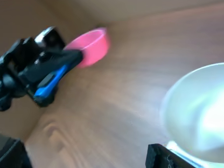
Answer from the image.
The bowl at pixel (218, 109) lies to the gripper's right.
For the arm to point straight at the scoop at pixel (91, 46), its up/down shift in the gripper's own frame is 25 mm up.
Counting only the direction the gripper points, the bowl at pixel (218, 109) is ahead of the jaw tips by 204 mm.
